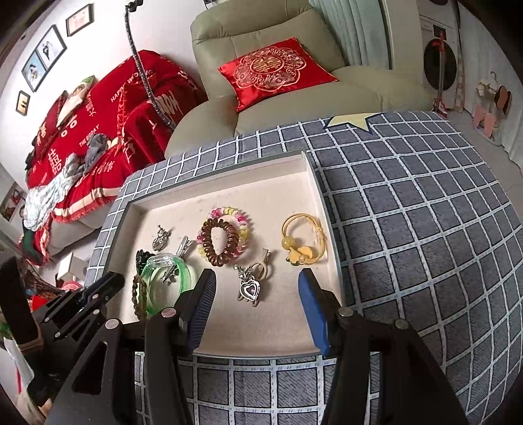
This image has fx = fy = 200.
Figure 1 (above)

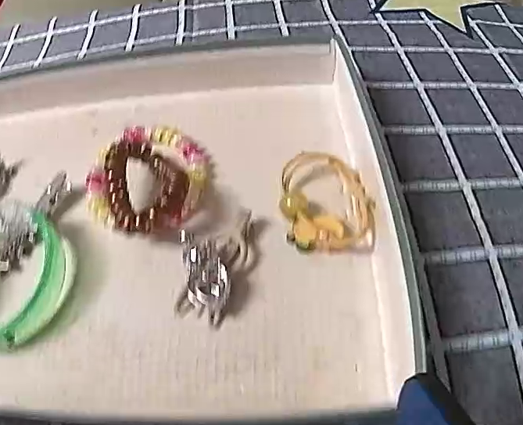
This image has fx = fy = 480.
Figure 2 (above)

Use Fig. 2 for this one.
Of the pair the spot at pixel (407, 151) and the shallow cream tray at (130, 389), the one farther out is the spot at pixel (407, 151).
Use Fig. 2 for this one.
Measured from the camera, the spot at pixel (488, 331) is 19 centimetres away.
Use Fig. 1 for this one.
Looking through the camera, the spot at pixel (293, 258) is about 18 centimetres away.
